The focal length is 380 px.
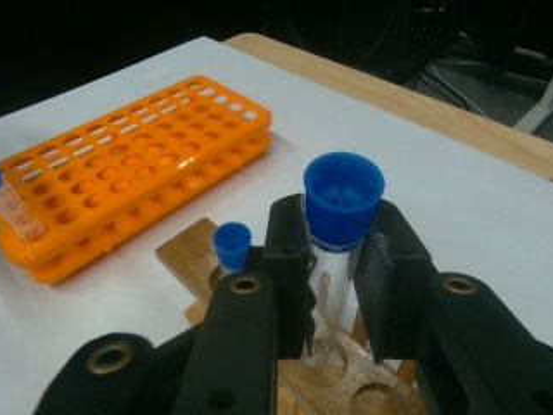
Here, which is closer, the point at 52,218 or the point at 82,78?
the point at 52,218

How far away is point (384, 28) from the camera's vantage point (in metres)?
1.47

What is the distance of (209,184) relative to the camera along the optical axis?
34.7cm

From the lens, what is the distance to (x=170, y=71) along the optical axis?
54.0 centimetres

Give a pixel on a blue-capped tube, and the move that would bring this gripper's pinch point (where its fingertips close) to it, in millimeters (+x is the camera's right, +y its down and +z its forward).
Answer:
(337, 251), offset (0, 3, -29)

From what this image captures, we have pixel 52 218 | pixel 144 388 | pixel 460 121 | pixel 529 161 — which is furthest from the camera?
pixel 460 121

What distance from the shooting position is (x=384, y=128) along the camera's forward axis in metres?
0.42

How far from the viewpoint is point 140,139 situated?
0.35m

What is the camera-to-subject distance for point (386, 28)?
1453 mm

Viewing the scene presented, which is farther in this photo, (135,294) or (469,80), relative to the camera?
(469,80)

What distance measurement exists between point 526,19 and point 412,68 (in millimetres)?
460

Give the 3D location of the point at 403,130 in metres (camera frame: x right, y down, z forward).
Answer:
(0.143, -0.086, 0.414)

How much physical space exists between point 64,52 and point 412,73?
138.8 centimetres

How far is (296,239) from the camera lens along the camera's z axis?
75 millimetres

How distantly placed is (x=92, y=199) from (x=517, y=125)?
1.58 m

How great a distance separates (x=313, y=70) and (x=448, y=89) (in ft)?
4.50

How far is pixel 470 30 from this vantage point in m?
1.76

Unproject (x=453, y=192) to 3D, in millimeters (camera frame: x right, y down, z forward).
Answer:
(165, -14, 342)
